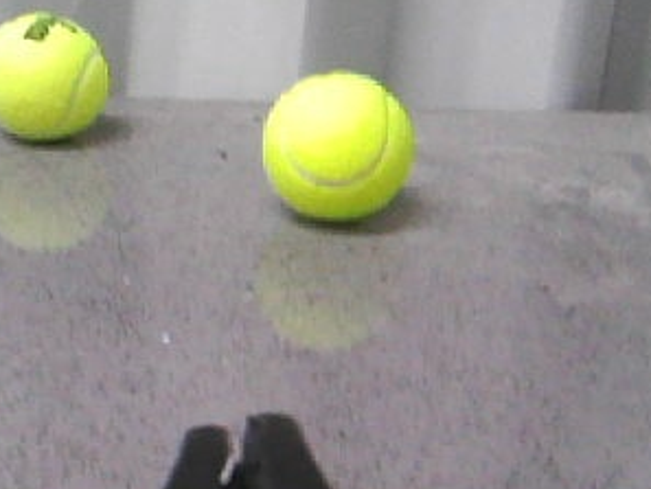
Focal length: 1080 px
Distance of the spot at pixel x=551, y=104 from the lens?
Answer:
696 mm
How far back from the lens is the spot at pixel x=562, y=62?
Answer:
687 mm
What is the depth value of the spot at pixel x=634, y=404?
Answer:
359 mm
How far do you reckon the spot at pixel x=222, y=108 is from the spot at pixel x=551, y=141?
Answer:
194 mm
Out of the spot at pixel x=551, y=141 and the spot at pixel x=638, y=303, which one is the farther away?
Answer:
the spot at pixel x=551, y=141
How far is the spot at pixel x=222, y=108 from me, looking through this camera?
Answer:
649 mm
